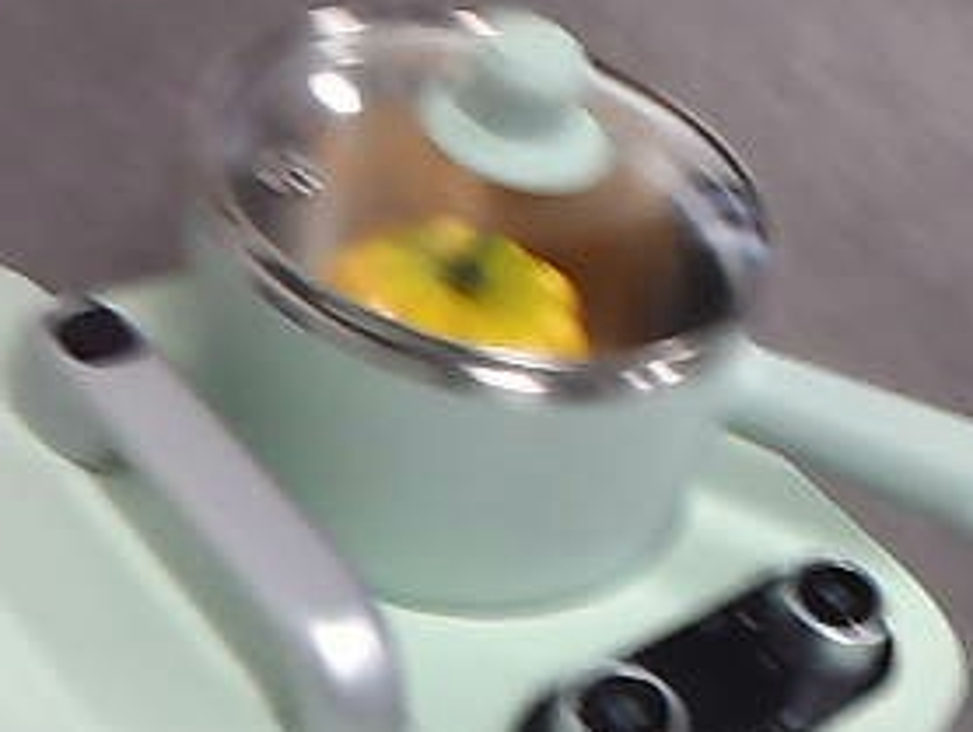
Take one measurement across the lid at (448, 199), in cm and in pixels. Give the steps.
Real size ~ 15.4 cm
Edge pixels: (213, 195), (759, 205)
Size in the image = sqrt((759 - 213)**2 + (205 - 195)**2) = 546 px
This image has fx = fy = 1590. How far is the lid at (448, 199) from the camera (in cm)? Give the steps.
Distance = focal length * real size / size in the image = 1590 * 15.4 / 546 = 44.8 cm
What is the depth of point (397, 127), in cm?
44.4
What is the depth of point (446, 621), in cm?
43.6
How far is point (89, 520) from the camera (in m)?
0.383
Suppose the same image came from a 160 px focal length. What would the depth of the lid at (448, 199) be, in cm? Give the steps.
Distance = focal length * real size / size in the image = 160 * 15.4 / 546 = 4.5 cm
